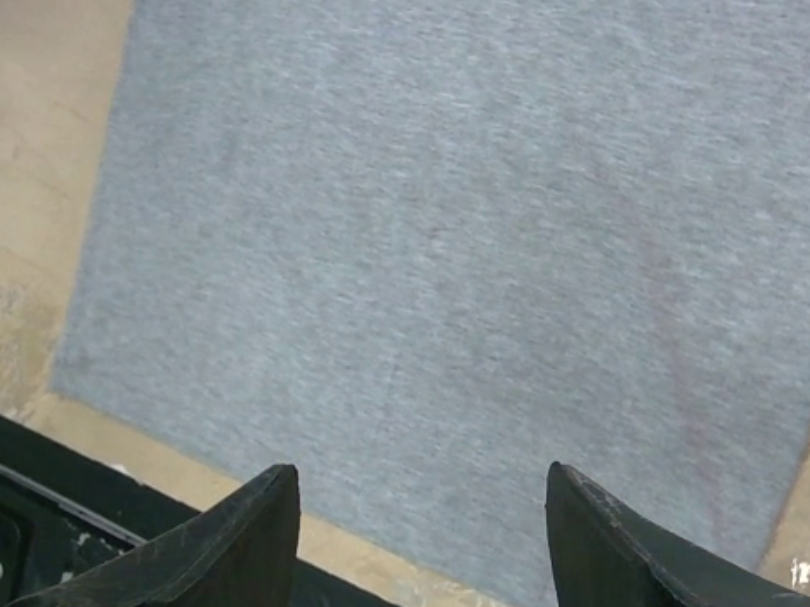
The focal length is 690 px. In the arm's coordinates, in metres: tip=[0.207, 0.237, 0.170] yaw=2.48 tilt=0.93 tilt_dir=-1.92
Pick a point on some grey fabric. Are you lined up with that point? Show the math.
Grey fabric: pixel (441, 231)
Spot straight below the gripper: (561, 435)
Offset right in the picture ~ -0.052 m
Offset up in the picture ~ 0.090 m
Picture right, in the arm's axes = (cos(yaw), sin(yaw)) = (cos(2.48), sin(2.48)) = (-0.789, 0.614)
Picture up, in the arm's axes = (-sin(yaw), cos(yaw)) = (-0.614, -0.789)
Move = offset right * picture right + offset up * picture up = -0.052 * (-0.789, 0.614) + 0.090 * (-0.614, -0.789) = (-0.014, -0.103) m
Goal = tip + move = (0.207, 0.237) + (-0.014, -0.103) = (0.193, 0.134) m
Length of the move = sqrt((-0.014)**2 + (-0.103)**2) = 0.104 m
Lined up (within 0.02 m)? 0.104 >= 0.02, so no
